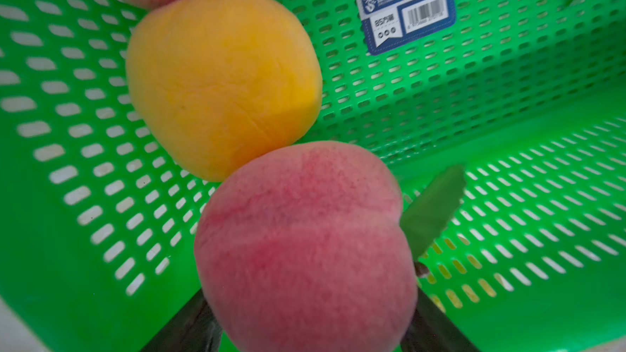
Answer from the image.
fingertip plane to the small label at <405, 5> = 0.09 meters.
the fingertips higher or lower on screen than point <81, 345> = Higher.
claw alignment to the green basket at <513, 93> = Right by 0.14 meters / up by 0.05 meters.
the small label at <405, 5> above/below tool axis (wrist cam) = Up by 0.10 meters.
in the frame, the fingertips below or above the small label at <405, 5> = Below.
